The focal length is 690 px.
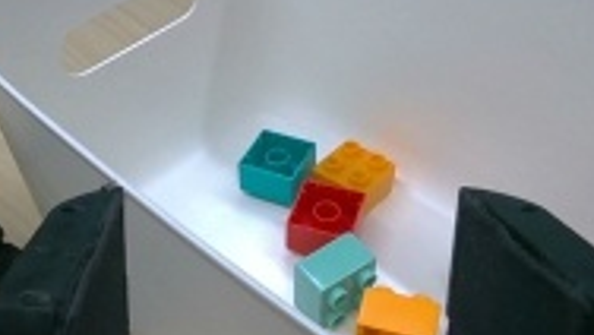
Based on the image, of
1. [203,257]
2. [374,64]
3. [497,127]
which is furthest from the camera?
[374,64]

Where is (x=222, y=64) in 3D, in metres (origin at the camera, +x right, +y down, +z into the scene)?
(-0.042, -0.057, 0.385)

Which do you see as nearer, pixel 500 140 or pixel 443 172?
pixel 500 140

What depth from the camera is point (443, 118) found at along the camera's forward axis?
0.340m

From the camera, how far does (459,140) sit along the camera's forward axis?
1.117 feet

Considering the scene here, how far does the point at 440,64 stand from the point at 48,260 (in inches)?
10.76

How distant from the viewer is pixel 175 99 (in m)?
0.371

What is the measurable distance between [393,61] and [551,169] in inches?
3.50

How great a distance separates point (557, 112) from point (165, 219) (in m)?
0.189

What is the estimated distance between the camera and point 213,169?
388mm

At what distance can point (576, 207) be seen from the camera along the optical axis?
30.7cm

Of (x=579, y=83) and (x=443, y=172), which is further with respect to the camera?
(x=443, y=172)

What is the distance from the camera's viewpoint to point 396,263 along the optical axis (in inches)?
13.32

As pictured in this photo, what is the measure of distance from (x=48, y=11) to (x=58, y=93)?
0.040 m

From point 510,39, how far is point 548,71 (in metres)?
0.020

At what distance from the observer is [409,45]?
1.094ft

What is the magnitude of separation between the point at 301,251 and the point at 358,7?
0.121m

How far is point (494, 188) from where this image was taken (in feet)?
1.110

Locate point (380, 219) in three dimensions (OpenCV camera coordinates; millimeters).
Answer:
(42, 27, 359)

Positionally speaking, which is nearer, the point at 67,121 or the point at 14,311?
the point at 14,311

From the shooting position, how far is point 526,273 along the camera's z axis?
8.2 centimetres

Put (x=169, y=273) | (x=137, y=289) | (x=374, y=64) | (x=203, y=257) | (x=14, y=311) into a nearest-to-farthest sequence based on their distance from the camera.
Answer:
(x=14, y=311) < (x=203, y=257) < (x=169, y=273) < (x=137, y=289) < (x=374, y=64)

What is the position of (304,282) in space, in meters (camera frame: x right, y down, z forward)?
(0.003, 0.050, 0.298)
